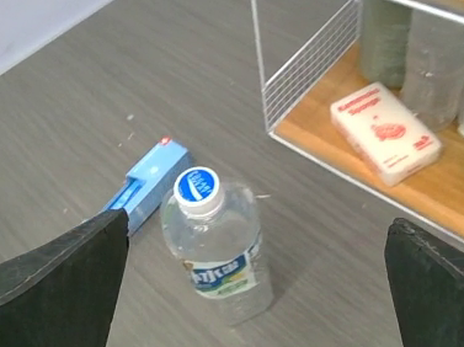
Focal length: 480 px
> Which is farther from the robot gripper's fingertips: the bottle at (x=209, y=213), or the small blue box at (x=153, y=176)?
the small blue box
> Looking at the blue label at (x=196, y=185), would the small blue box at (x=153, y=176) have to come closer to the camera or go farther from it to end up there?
closer
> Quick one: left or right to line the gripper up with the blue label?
left
